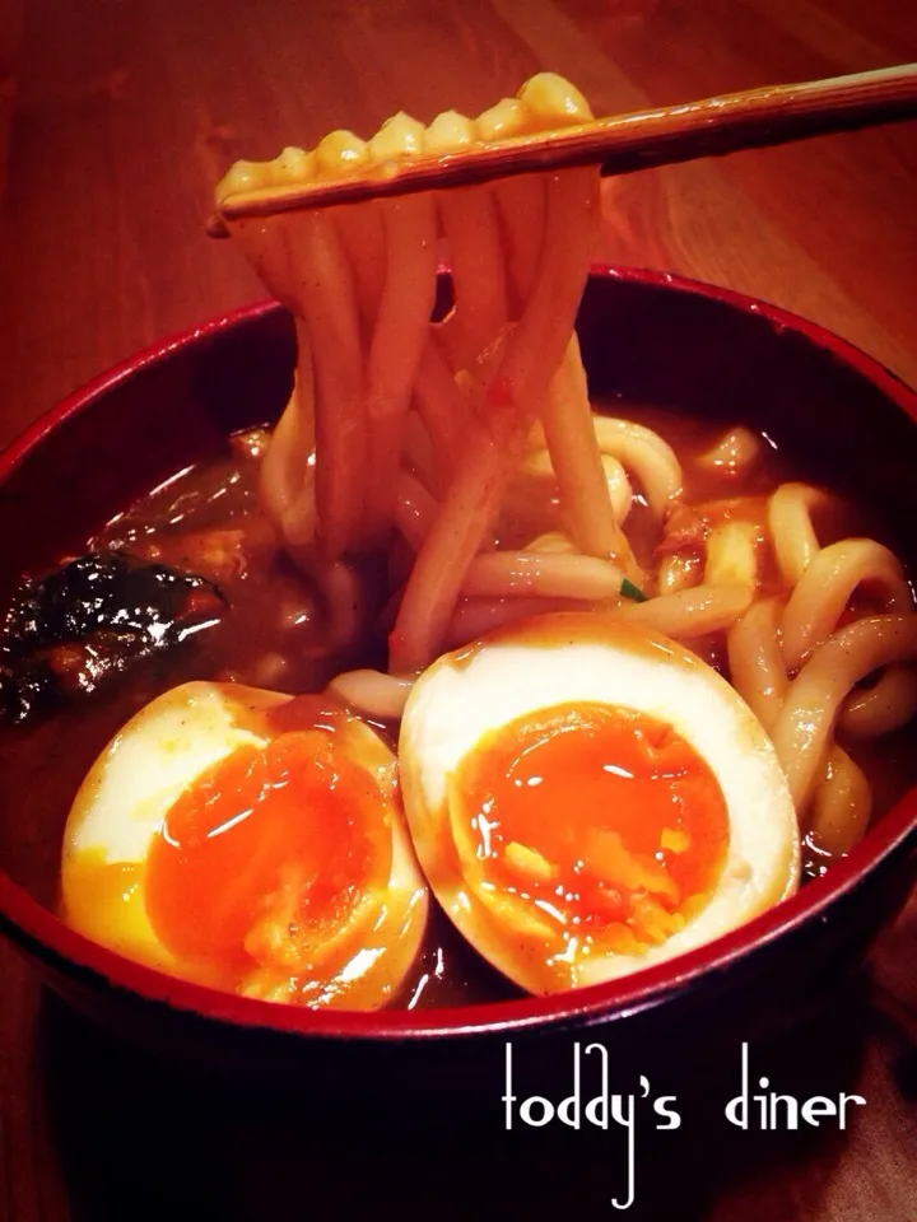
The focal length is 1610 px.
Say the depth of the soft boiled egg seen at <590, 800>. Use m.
Its depth is about 0.192 metres.

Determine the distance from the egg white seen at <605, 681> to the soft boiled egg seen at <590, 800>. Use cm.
About 1.7 centimetres apart.

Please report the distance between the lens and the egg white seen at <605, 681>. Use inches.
Around 8.0 inches.

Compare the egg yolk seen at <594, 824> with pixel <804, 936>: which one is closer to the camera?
Pixel <804, 936>, it seems.

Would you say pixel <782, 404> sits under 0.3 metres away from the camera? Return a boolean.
true

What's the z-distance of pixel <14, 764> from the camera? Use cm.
Estimated at 21.5 centimetres.

